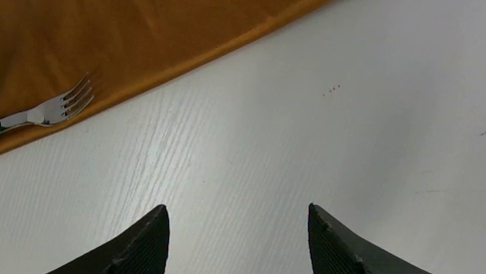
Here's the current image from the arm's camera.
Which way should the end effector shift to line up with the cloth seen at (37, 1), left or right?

Left

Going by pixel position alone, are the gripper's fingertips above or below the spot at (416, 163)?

Below

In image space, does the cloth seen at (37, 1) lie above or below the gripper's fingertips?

Above

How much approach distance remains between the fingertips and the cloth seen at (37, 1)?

Approx. 231 millimeters

